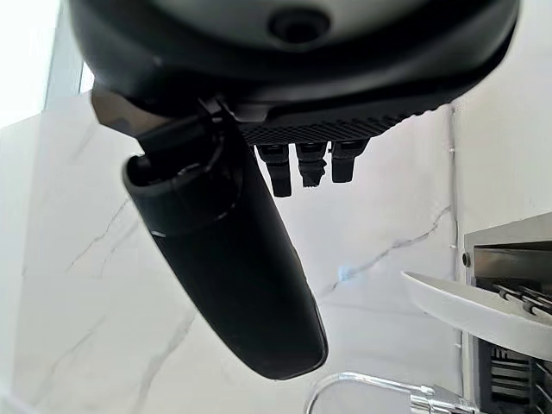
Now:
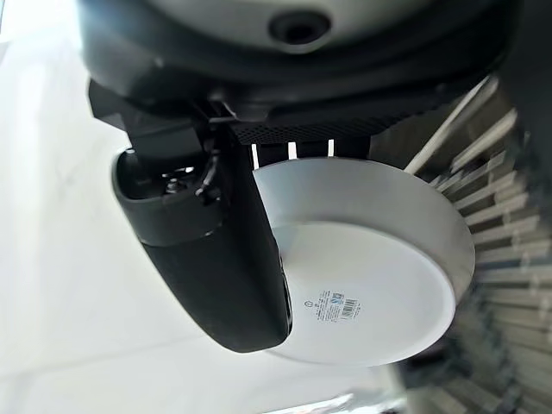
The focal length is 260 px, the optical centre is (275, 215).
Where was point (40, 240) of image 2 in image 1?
hidden
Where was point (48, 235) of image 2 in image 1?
hidden
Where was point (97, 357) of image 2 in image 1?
hidden
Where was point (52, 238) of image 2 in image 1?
hidden
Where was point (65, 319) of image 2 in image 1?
hidden
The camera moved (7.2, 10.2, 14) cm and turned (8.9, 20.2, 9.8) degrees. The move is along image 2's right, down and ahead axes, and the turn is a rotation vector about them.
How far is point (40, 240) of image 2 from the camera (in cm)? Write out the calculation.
In image 1: hidden, so can't triangulate
Depth by eye ~ 58.7 cm
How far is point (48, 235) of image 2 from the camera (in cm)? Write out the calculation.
In image 1: hidden, so can't triangulate
Depth by eye ~ 58.3 cm
